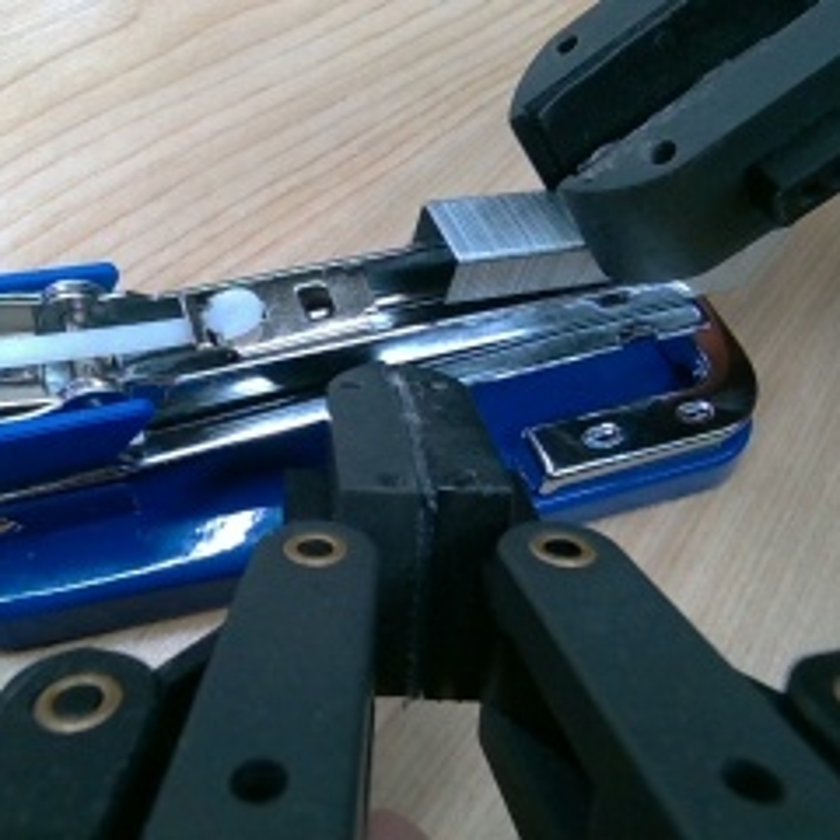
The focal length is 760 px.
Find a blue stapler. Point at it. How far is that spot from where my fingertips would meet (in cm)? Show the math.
Where the fingertips would meet: at (384, 463), depth ≈ 11.2 cm
Blue stapler: at (96, 460), depth ≈ 9.4 cm
Forward = object depth - fingertip depth = 9.4 - 11.2 = -1.8 cm
Right of the fingertips ≈ -3.7 cm
Down from the fingertips ≈ -0.1 cm
Straight-line distance = √(forward² + right² + down²) = √((-1.8)² + (-3.7)² + (-0.1)²) = 4.1 cm
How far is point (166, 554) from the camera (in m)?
0.101
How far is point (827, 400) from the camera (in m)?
0.146
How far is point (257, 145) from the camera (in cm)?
16.9
